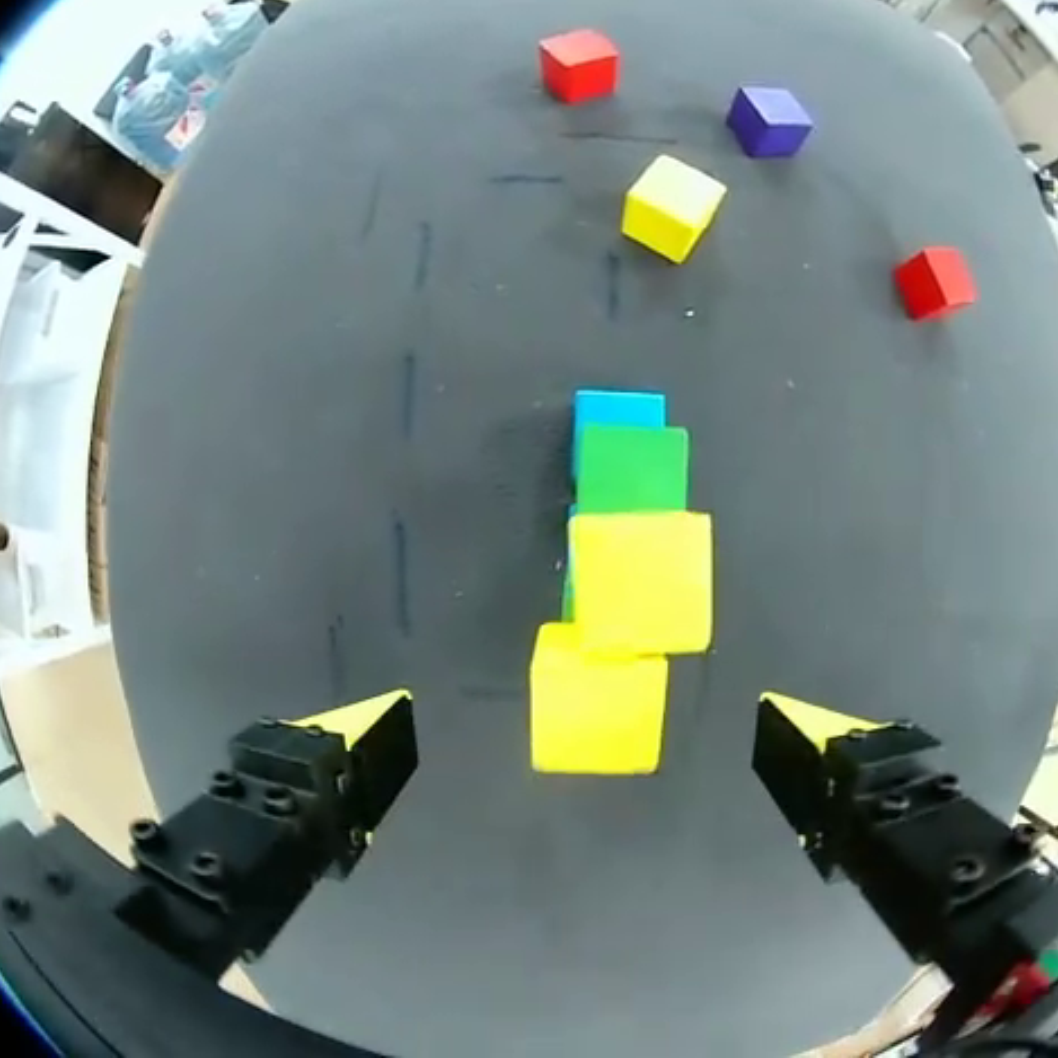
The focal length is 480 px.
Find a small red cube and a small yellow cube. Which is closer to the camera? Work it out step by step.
Small red cube: pixel (935, 280), depth ≈ 15.8 cm
Small yellow cube: pixel (639, 562), depth ≈ 10.0 cm
Depths: 10.0 < 15.8
Answer: small yellow cube
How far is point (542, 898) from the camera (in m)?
0.198
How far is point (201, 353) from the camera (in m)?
0.175
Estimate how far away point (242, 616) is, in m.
0.184
